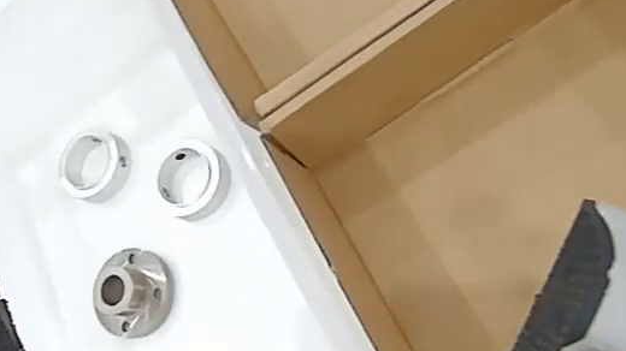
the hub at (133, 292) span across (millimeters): 48
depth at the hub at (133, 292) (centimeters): 34.0
